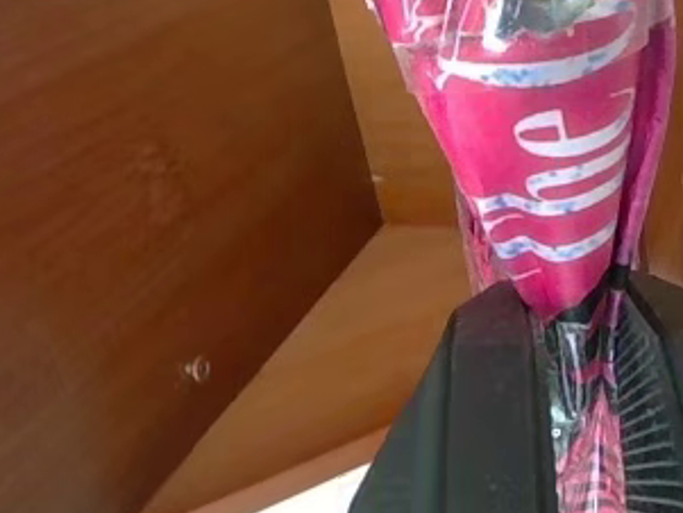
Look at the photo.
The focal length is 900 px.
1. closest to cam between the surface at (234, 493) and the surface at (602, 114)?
The surface at (602, 114).
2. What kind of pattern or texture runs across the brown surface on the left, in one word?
Woodgrain
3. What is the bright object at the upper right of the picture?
A pink plastic package
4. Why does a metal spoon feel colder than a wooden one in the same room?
Metal conducts heat away from your hand faster than wood does.
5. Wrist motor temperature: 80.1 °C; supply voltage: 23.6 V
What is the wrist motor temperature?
80.1 °C
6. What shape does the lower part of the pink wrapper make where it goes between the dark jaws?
A narrowing V shape
